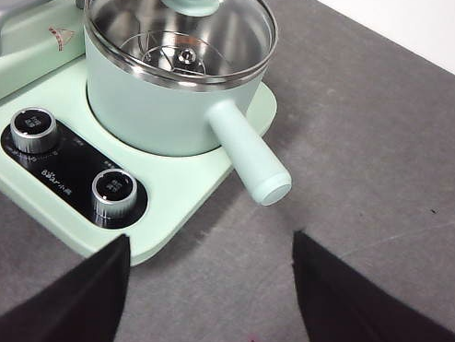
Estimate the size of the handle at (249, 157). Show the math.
True size: about 8.7 cm
Edges: (212, 108), (280, 198)
Size in pixels = sqrt((280 - 212)^2 + (198 - 108)^2) = 113 px
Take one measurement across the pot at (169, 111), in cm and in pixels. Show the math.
True size: about 15.1 cm
Edges: (87, 94), (261, 77)
Size in pixels = sqrt((261 - 87)^2 + (94 - 77)^2) = 175 px
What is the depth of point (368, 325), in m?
0.075
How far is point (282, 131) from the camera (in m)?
0.493
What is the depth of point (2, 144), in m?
0.327
